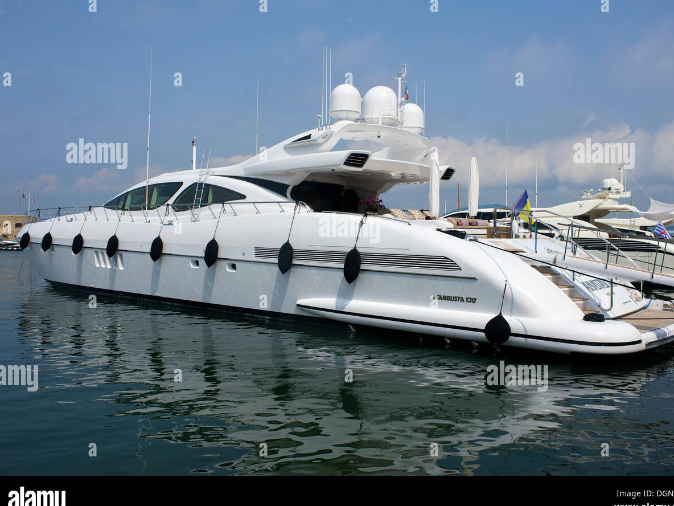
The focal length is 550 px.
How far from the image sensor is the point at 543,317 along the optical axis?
7.40 m

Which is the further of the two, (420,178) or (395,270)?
(420,178)

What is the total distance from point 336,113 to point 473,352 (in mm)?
6949

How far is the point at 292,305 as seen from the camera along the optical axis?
10230mm

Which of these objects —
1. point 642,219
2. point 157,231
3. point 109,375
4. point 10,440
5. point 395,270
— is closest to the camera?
point 10,440

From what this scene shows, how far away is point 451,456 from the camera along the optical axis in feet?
14.8

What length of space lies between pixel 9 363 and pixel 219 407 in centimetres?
373

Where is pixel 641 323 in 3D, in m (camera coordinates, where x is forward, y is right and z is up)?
(7.90, 4.46, -1.04)

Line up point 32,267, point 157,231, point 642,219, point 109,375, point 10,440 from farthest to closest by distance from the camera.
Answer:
point 642,219
point 32,267
point 157,231
point 109,375
point 10,440

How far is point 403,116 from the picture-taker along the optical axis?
1359 centimetres

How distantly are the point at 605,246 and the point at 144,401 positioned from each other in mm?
17092

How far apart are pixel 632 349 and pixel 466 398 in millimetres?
2600

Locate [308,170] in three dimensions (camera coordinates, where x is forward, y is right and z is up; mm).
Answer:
(11468, -599, 1735)

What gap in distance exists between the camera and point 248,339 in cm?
918

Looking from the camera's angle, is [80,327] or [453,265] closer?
[453,265]

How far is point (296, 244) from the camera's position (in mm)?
10044

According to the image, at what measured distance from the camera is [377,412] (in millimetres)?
5565

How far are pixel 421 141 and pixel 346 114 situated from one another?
6.16 feet

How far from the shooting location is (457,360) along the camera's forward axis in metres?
7.61

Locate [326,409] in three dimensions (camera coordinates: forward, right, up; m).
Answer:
(5.64, -0.11, -1.62)

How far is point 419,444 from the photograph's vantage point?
4.75 meters

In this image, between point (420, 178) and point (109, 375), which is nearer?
point (109, 375)

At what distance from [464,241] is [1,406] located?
20.7ft
